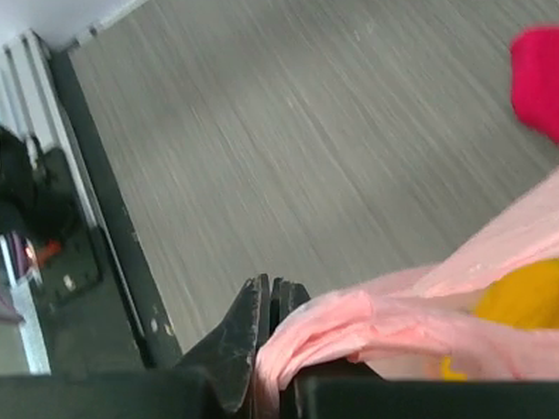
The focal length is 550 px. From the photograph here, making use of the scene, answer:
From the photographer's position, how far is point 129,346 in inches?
21.95

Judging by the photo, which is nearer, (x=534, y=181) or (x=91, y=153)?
(x=534, y=181)

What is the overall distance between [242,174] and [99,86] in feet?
0.836

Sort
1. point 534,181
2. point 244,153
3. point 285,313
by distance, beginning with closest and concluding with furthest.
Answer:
1. point 285,313
2. point 534,181
3. point 244,153

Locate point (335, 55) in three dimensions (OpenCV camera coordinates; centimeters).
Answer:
(6.0, -16.5, 59.9)

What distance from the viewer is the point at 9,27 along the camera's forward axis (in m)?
0.768

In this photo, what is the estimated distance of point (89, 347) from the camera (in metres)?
0.571

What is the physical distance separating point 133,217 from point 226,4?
0.284m

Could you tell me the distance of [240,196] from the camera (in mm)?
578

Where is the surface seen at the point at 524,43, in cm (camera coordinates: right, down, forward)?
(22.6, -15.4, 50.8)

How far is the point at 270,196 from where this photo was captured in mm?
565

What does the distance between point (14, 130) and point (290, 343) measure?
2.373 feet

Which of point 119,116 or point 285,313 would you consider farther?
point 119,116

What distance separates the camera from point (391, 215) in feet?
1.685

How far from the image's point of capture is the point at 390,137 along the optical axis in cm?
54.2

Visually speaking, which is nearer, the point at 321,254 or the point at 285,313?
the point at 285,313

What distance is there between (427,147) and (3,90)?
1.894 ft

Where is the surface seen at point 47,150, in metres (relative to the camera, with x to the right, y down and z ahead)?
(-0.288, -0.073, 0.692)

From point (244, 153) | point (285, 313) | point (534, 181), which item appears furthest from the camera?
point (244, 153)

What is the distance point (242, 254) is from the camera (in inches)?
21.76

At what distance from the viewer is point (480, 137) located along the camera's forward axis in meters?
0.511

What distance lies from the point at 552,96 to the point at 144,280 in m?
0.433

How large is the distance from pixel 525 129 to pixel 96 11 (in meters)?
0.609
